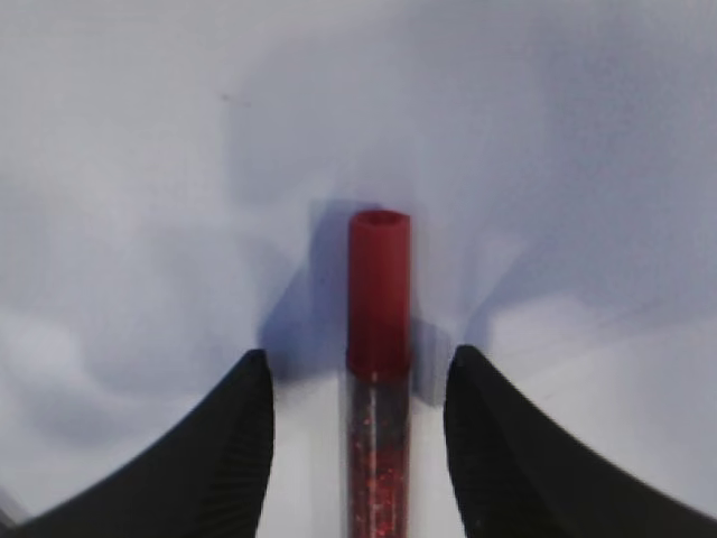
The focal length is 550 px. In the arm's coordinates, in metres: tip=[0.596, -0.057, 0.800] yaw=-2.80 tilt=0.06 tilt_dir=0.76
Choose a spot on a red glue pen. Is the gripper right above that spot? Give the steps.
Red glue pen: at (378, 337)
Going straight down, the gripper lands at: (355, 363)
Gap right in the picture ≈ 0.005 m
Gap up in the picture ≈ 0.011 m
Picture right, in the arm's axes = (cos(yaw), sin(yaw)) = (cos(-2.80), sin(-2.80)) = (-0.942, -0.335)
Picture up, in the arm's axes = (-sin(yaw), cos(yaw)) = (0.335, -0.942)
Move = gap right · picture right + gap up · picture up = 0.005 · (-0.942, -0.335) + 0.011 · (0.335, -0.942) = (-0.001, -0.012) m
Goal = tip + move = (0.596, -0.057) + (-0.001, -0.012) = (0.595, -0.069) m
Distance to move = √((-0.001)² + (-0.012)²) = 0.012 m
Lined up (within 0.02 m)? 0.012 < 0.02, so yes
